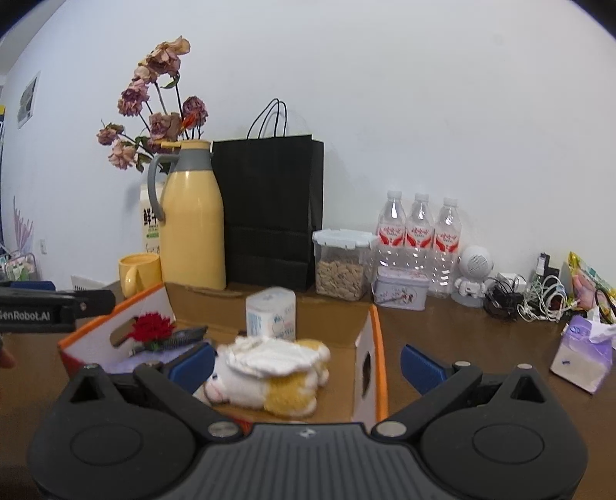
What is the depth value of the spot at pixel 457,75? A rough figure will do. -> About 47 centimeters
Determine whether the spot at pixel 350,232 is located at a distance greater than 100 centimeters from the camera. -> No
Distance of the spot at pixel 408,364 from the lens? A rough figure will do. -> About 13 centimeters
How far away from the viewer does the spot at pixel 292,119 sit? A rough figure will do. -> About 61 centimeters
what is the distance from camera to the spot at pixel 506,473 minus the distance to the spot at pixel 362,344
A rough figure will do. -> About -32 centimeters
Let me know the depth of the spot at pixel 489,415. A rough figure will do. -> About 5 centimeters
